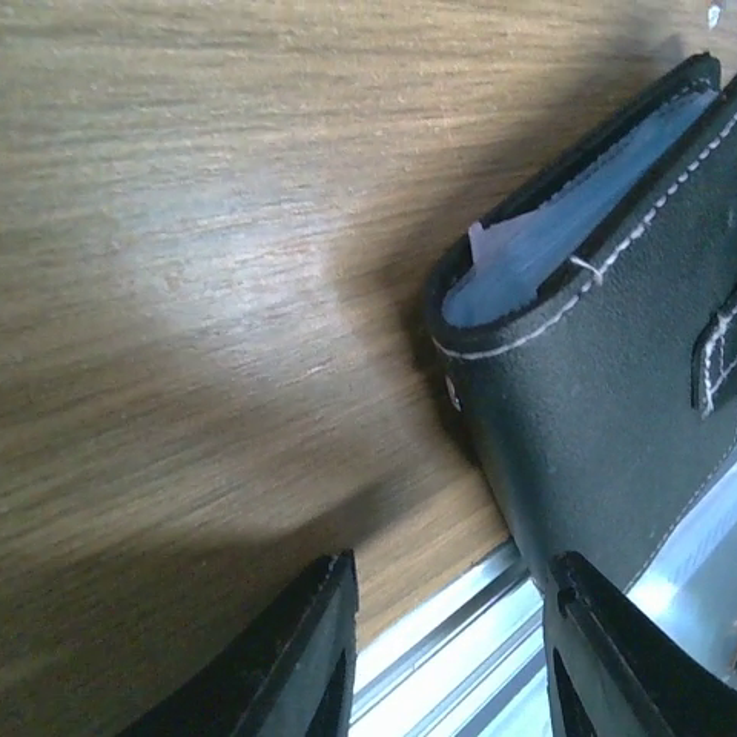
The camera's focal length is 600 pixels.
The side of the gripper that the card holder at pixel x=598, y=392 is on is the right.
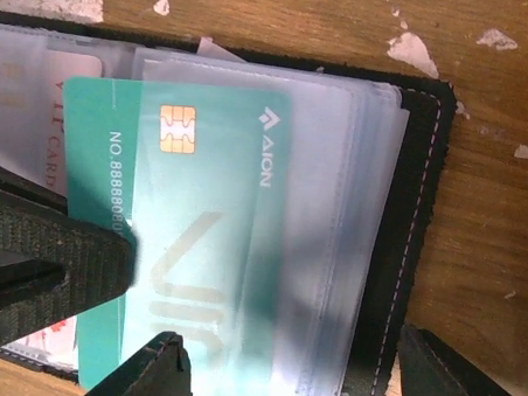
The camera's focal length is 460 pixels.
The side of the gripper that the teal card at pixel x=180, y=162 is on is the left.
